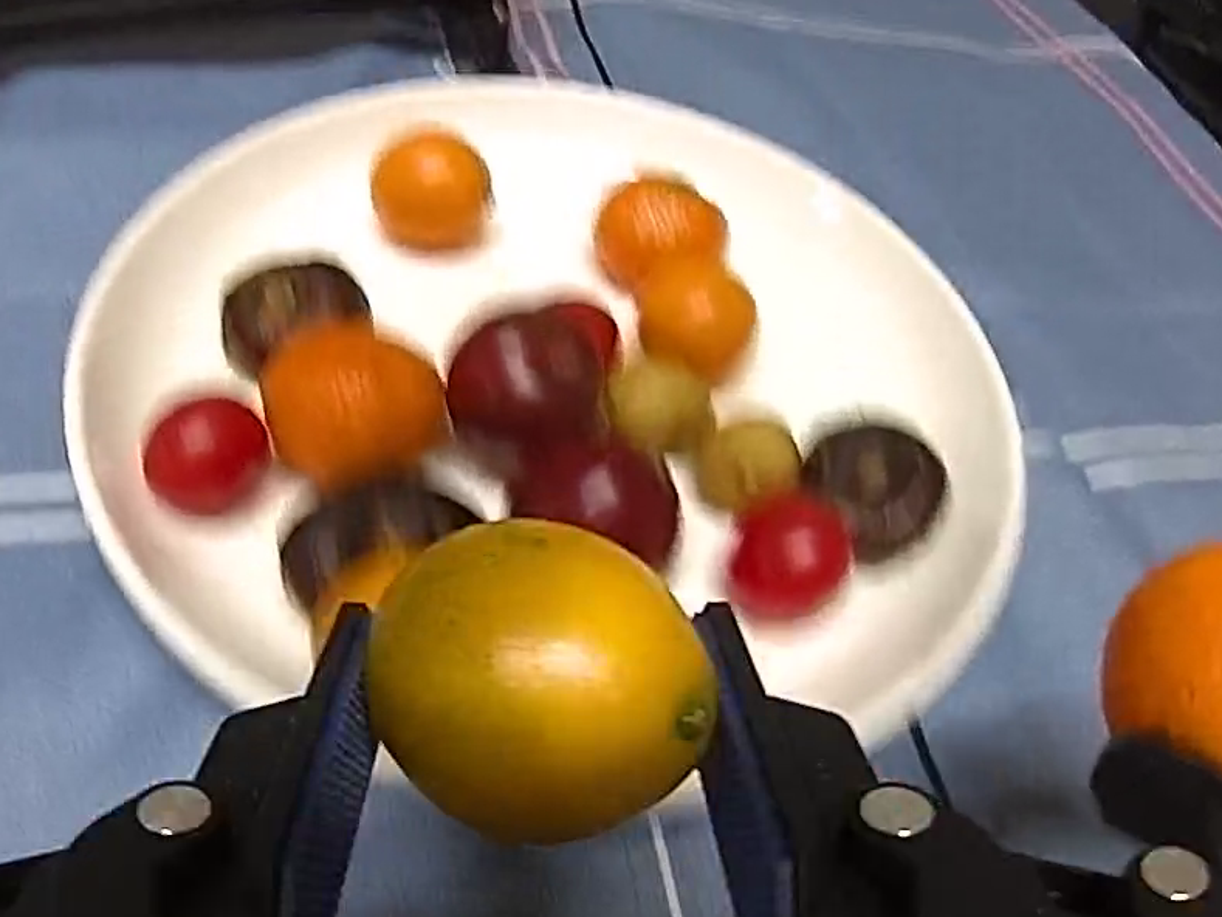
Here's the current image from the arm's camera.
(1) If this photo were flipped left to right, which half would the part of the white plate located at [858, 318] appear in, left or right?
Solution: left
(2) With y growing downward, would a filter keeping objects whose y is greater than the y of the dark fruit located at [601, 485] keep the lemon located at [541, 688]?
Solution: yes
(3) Rebuilding this photo as paper cutout layers, should the dark fruit located at [601, 485] be placed behind the lemon?
Solution: yes
(4) Would the part of the white plate located at [858, 318] survive a crop that discards the right half of the image?
Solution: no
